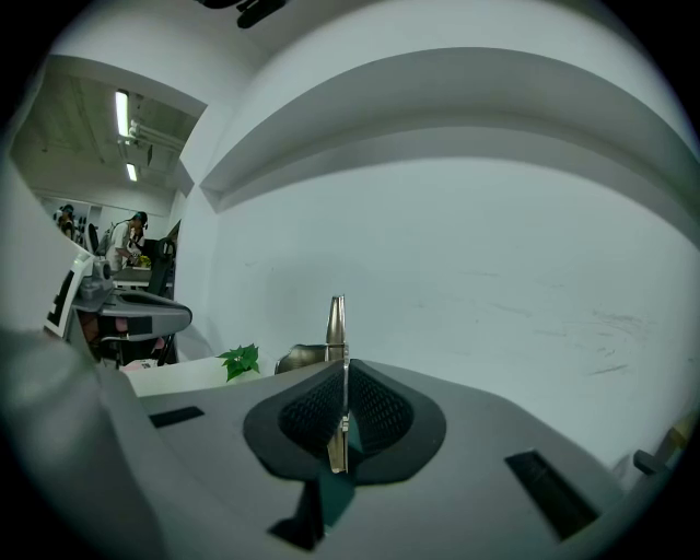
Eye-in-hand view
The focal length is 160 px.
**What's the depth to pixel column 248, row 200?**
646 millimetres

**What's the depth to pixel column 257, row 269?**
555 millimetres

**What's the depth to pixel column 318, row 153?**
446 millimetres

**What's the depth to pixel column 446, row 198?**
272 millimetres

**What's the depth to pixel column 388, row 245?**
326 millimetres

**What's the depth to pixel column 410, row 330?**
294 millimetres

